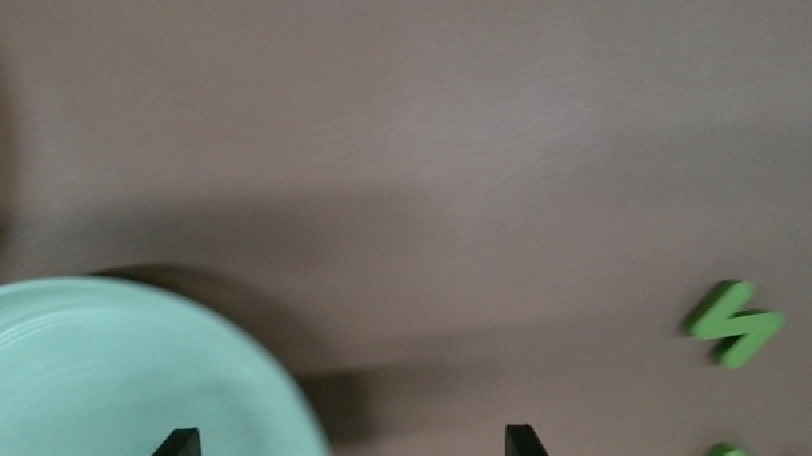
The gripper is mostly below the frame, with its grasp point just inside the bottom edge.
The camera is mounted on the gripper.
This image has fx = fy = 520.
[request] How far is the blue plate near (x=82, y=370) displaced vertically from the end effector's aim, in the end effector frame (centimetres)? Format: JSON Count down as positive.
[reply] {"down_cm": -0.2}
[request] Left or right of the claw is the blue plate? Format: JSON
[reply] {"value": "left"}
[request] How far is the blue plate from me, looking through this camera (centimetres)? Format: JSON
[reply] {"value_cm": 21.4}
